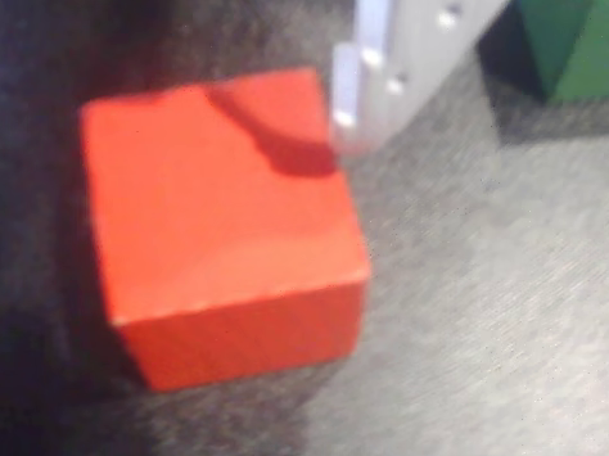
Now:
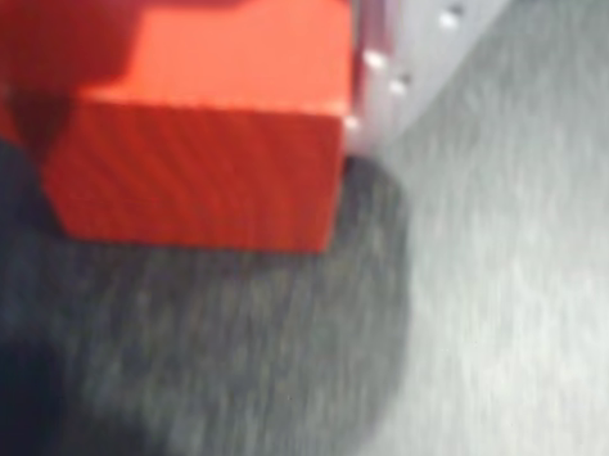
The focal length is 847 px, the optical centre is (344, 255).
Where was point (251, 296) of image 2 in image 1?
[279, 387]
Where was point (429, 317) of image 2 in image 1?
[415, 414]
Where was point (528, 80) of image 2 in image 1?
[517, 216]
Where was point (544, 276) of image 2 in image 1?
[509, 386]
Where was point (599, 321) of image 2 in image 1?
[549, 426]
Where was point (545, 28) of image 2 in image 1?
[536, 170]
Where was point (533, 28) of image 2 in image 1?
[526, 169]
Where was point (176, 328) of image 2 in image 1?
[221, 408]
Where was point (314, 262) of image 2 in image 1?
[330, 363]
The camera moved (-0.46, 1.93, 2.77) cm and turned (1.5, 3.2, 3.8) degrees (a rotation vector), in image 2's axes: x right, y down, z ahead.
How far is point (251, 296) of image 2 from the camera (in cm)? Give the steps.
In image 1: (279, 387)
Lens distortion: small
With the camera's turn undone = (279, 387) rotated by (-1.5, -3.2, -3.8) degrees = (241, 416)
Parallax in y = 416 − 296 = 120 px
Pixels from centre = 416 − 255 = 161 px
Depth = (focal length × move down − pixels from centre × move ahead) / parallax = (847 × 1.93 − 161 × 2.77) / 120 = (1634.71 − 445.97) / 120 = 1188.74 / 120 = 9.9 cm
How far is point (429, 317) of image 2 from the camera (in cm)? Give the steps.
In image 1: (415, 414)
Lens distortion: small
With the camera's turn undone = (415, 414) rotated by (-1.5, -3.2, -3.8) degrees = (379, 433)
Parallax in y = 433 − 317 = 116 px
Pixels from centre = 433 − 255 = 178 px
Depth = (focal length × move down − pixels from centre × move ahead) / parallax = (847 × 1.93 − 178 × 2.77) / 116 = (1634.71 − 493.06) / 116 = 1141.65 / 116 = 9.8 cm
